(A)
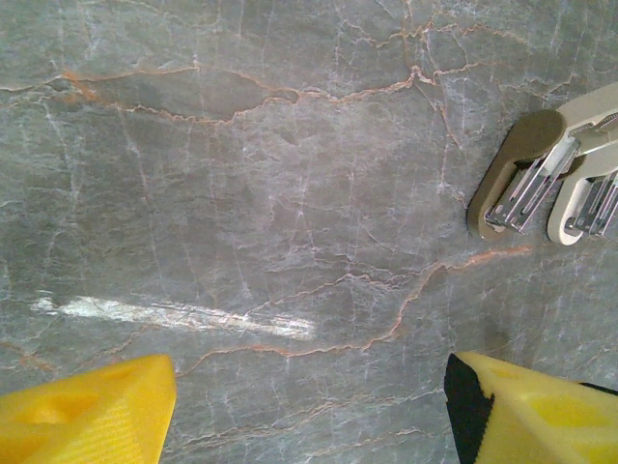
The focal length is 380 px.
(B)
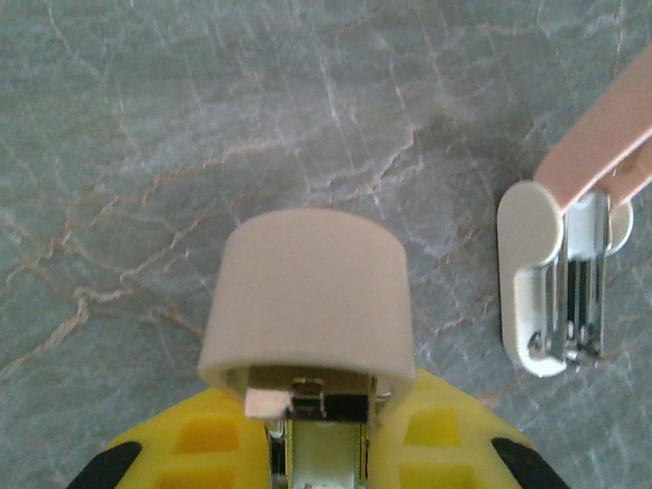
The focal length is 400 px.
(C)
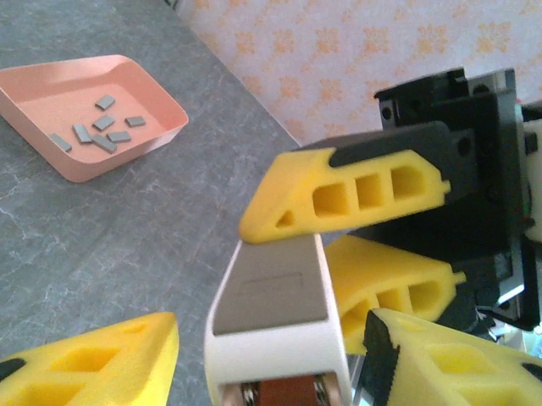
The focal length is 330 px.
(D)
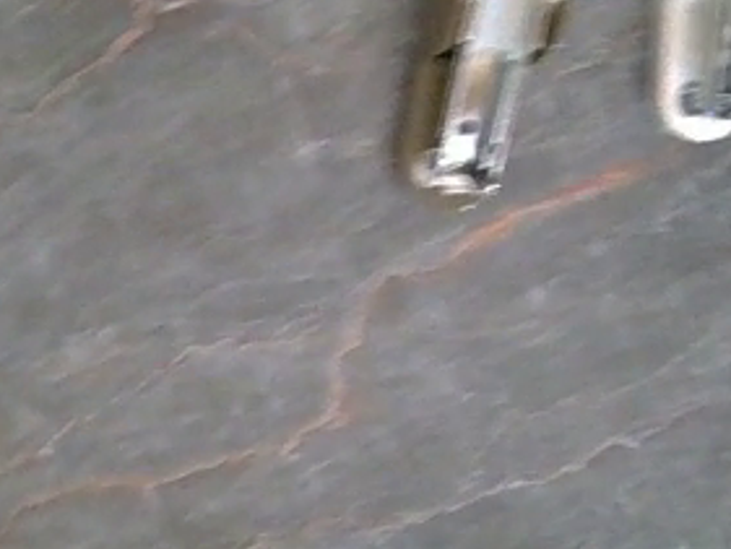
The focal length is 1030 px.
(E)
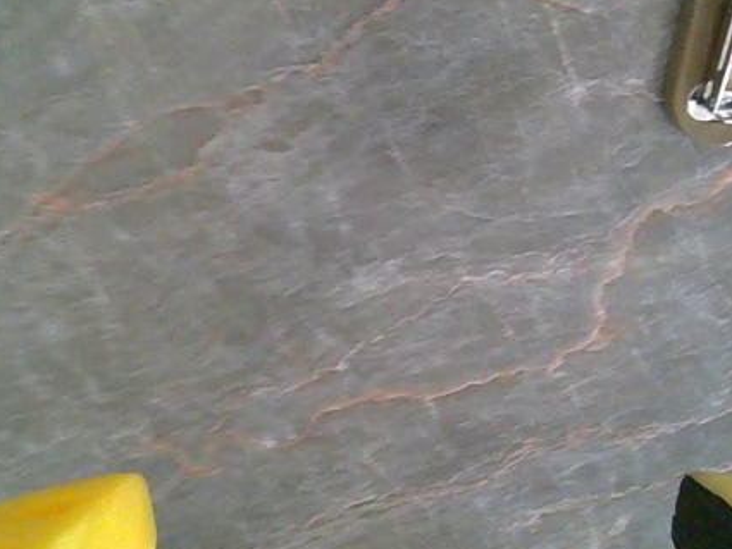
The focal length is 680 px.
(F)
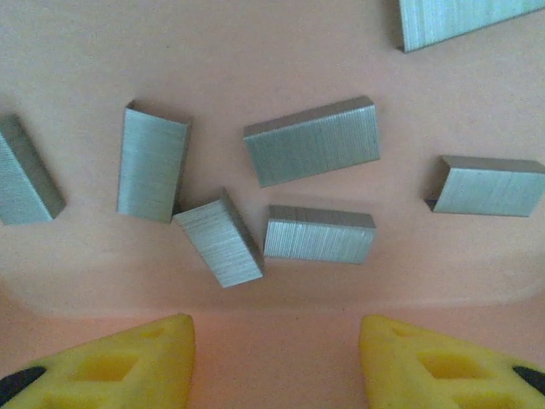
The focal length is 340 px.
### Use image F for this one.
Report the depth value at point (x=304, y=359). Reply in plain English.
Approximately 0.094 meters.

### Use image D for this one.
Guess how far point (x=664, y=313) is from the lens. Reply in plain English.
Approximately 0.304 meters.

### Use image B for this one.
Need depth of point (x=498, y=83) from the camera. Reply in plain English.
The camera is 0.130 meters from point (x=498, y=83).

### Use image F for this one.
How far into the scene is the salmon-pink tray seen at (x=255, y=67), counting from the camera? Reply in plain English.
Estimated at 0.068 meters.

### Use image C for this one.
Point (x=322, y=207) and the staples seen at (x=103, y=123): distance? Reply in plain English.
Best guess: 0.386 meters.

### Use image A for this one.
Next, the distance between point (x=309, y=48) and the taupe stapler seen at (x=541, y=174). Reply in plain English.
I'd say 0.127 meters.

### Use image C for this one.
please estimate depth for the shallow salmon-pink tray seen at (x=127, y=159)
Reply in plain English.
Approximately 0.393 meters.

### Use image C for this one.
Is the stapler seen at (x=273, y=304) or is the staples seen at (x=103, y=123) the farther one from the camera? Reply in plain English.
The staples is the farther one.

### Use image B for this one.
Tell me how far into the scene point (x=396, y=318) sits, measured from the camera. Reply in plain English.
Approximately 0.065 meters.

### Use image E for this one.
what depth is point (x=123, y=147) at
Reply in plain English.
0.188 meters, roughly.

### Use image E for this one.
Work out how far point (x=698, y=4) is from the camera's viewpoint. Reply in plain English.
Around 0.158 meters.

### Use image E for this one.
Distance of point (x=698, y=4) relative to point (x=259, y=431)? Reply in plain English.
Approximately 0.180 meters.

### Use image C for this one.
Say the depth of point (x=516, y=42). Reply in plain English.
Roughly 0.527 meters from the viewpoint.

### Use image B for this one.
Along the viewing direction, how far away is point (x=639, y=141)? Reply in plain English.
Roughly 0.087 meters from the viewpoint.

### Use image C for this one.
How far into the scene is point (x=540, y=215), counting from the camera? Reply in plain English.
Roughly 0.119 meters from the viewpoint.

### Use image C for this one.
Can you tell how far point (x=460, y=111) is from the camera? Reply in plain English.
About 0.112 meters.

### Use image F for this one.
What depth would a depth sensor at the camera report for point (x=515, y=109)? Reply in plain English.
About 0.074 meters.

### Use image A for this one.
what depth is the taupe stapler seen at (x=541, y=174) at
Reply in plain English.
Somewhere near 0.181 meters.

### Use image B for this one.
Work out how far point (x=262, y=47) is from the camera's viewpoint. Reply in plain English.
Estimated at 0.112 meters.

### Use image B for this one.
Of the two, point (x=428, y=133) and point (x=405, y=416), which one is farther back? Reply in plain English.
Point (x=428, y=133), by depth.

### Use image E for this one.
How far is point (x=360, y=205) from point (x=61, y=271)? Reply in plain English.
Around 0.092 meters.

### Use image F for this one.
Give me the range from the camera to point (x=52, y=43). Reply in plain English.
The camera is 0.065 meters from point (x=52, y=43).

